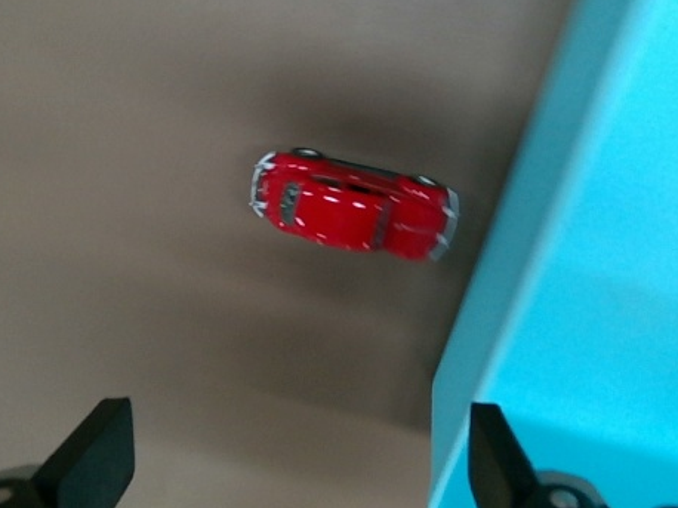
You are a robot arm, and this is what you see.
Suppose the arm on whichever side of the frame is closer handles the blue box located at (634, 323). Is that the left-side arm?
no
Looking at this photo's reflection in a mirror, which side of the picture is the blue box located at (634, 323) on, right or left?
left
